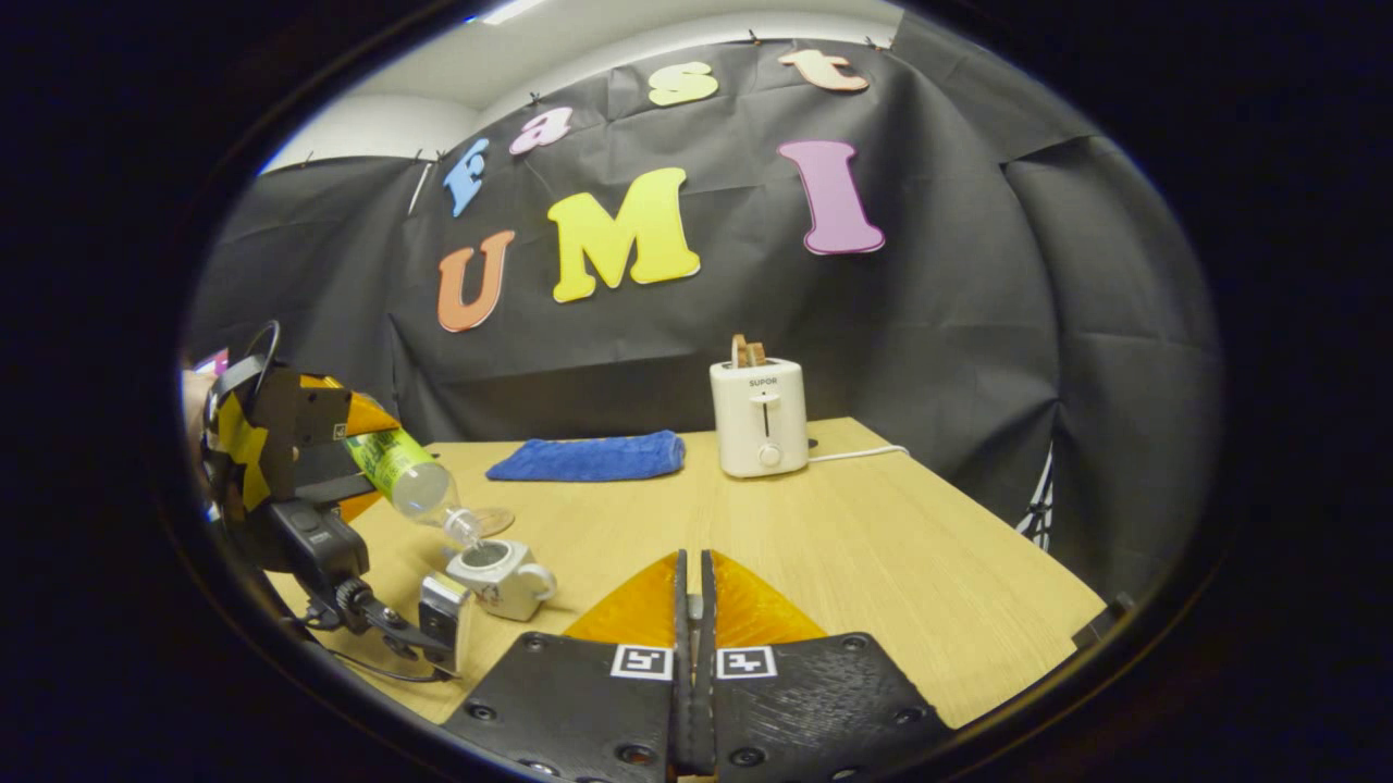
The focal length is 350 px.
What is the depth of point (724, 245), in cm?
61.7
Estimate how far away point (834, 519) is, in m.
0.316
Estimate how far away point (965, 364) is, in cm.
52.6
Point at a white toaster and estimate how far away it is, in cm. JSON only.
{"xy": [756, 393], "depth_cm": 43.3}
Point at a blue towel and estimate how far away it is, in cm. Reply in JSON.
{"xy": [612, 458], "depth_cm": 55.0}
